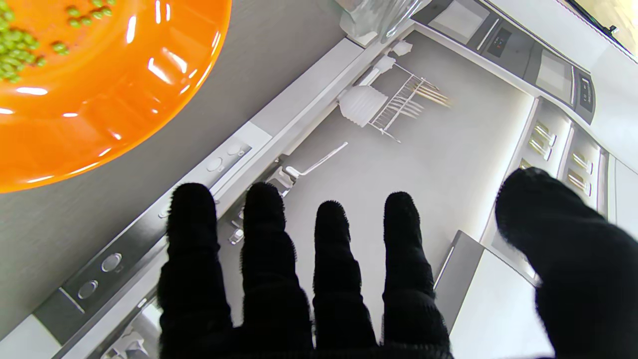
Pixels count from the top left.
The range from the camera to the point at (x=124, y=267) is 40 centimetres.
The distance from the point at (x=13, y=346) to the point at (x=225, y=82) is 44 centimetres.
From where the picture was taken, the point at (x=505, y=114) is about 63 centimetres away.
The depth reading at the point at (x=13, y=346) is 34 centimetres.
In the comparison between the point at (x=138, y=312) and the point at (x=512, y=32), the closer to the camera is the point at (x=138, y=312).
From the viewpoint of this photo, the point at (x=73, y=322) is 36 centimetres away.
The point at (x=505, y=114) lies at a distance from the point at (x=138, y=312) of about 80 centimetres.
